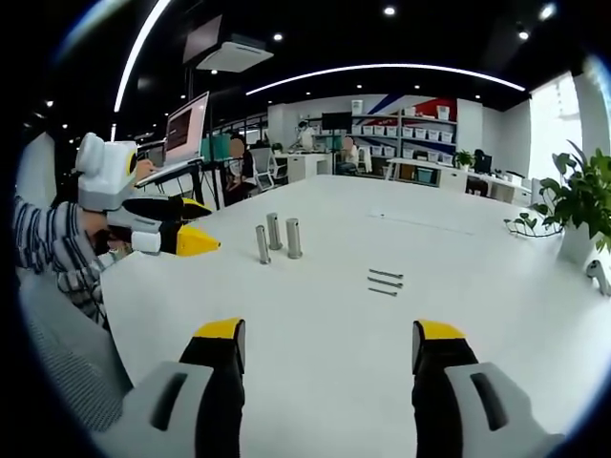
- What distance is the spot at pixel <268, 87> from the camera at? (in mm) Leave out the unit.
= 4053
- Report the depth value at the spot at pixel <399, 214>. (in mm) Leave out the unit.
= 530
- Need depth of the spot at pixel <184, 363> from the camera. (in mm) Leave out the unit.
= 76
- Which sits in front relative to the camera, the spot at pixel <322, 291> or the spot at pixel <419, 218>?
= spot at pixel <322, 291>
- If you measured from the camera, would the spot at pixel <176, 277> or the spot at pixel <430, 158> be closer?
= spot at pixel <176, 277>
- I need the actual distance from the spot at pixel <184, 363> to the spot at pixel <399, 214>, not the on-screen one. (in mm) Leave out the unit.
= 560
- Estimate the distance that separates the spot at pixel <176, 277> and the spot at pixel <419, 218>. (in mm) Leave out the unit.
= 578
